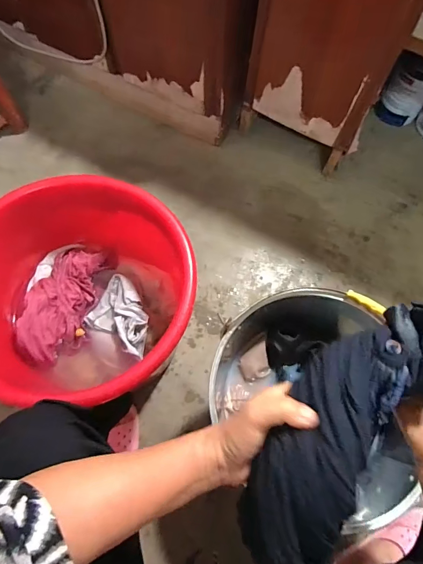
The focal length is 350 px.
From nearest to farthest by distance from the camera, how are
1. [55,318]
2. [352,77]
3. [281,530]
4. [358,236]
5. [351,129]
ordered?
[281,530] < [55,318] < [352,77] < [351,129] < [358,236]

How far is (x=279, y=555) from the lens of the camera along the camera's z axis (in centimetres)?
27.7

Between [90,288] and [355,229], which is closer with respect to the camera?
[90,288]

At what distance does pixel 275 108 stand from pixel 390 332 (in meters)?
0.719

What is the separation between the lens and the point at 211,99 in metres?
0.873

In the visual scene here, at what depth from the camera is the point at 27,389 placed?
594mm

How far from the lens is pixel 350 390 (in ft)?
0.959

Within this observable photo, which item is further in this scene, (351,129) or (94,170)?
(94,170)

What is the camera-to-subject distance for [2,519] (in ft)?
0.858

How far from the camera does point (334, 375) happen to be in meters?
0.305

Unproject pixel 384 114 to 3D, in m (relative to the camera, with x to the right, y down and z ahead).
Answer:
(0.501, -0.487, 1.027)

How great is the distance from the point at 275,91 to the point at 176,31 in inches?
9.91

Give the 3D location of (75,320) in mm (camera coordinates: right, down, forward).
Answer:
(-248, 71, 645)

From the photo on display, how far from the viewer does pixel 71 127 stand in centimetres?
105.8

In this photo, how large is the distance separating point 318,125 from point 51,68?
881 millimetres

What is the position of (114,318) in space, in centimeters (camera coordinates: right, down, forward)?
(-17.6, 6.6, 64.2)

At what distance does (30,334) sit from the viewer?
59.9 cm

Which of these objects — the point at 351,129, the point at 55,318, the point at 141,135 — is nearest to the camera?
the point at 55,318

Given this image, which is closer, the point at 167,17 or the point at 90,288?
the point at 90,288

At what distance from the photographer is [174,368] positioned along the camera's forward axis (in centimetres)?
80.3

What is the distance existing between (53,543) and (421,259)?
972mm

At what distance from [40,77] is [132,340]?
0.988m

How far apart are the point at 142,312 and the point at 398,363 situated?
17.59 inches
